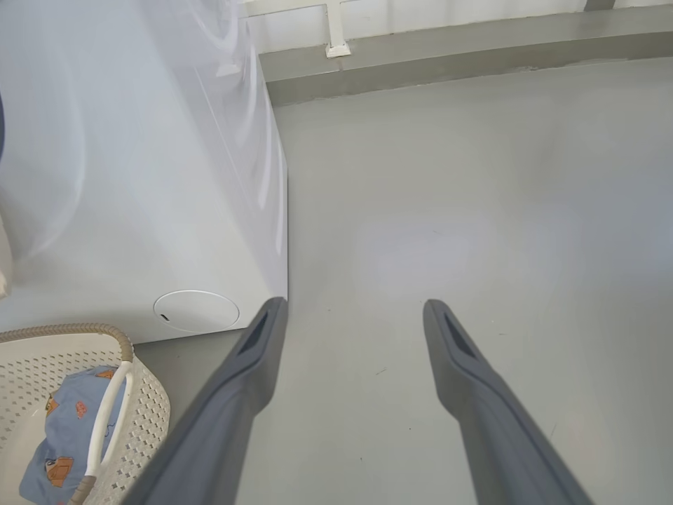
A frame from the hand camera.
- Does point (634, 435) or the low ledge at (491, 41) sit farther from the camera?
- The low ledge at (491, 41)
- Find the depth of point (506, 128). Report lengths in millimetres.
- 770 millimetres
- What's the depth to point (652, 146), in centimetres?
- 66.2 centimetres
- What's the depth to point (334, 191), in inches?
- 27.7 inches
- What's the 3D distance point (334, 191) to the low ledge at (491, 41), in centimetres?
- 68.4 centimetres
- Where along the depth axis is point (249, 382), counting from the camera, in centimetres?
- 6.7 centimetres
